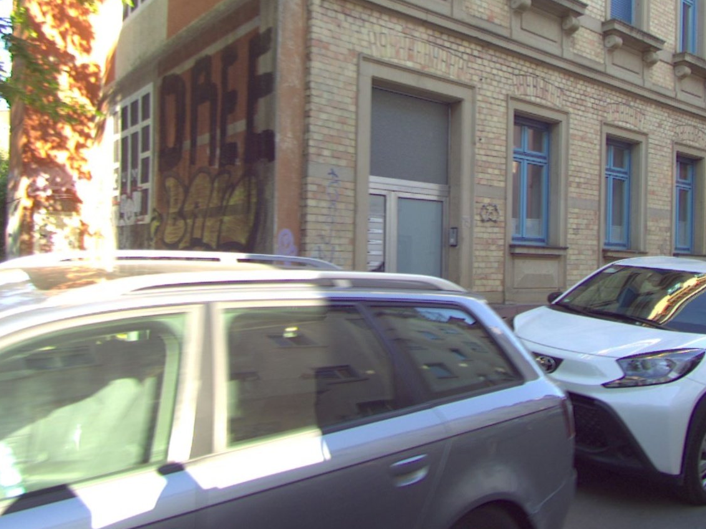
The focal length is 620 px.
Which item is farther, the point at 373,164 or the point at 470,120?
the point at 470,120

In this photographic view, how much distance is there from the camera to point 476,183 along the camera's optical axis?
8040 millimetres

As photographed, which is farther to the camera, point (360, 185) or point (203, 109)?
point (203, 109)

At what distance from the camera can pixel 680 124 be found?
1140 centimetres

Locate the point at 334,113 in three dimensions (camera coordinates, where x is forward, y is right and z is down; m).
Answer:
(6.65, -0.21, -1.57)

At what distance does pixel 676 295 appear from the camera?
599cm

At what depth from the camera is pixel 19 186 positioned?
37.7 feet

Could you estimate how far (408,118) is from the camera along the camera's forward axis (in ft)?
25.2

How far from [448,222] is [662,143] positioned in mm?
5340

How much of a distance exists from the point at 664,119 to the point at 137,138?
902 centimetres

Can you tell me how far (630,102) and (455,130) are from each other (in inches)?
159

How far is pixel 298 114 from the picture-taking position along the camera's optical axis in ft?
21.3

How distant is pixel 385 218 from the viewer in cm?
737

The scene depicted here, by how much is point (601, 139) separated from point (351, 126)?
16.4 feet

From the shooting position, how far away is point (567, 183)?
9.31 metres

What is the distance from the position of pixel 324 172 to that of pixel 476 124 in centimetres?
253

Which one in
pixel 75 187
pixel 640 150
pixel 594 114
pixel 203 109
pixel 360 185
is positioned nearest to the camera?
pixel 360 185

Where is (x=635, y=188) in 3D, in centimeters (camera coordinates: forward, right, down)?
(1081, 481, -126)

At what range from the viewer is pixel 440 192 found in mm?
8009

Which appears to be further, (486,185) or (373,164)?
(486,185)

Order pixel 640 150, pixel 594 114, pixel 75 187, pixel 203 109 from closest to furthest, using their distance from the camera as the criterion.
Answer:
1. pixel 203 109
2. pixel 594 114
3. pixel 640 150
4. pixel 75 187

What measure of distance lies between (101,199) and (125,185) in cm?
139

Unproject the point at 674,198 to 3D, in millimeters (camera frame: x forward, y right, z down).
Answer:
(11302, 5705, -1138)
